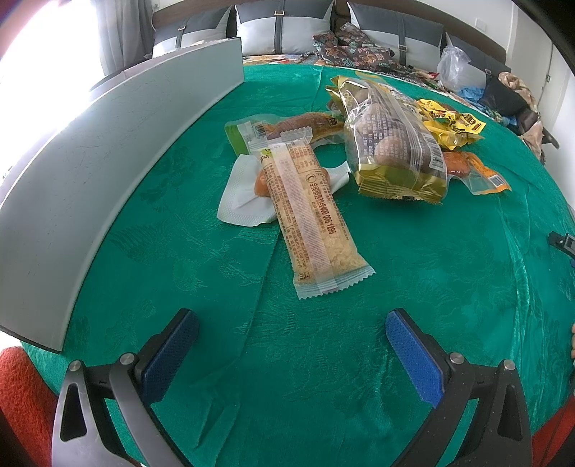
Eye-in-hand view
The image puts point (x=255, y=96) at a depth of 11.1 inches.
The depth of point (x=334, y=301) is 4.6 inches.
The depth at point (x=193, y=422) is 3.1 inches.
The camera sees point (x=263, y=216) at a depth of 5.6 inches.
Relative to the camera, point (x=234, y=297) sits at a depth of 4.6 inches.
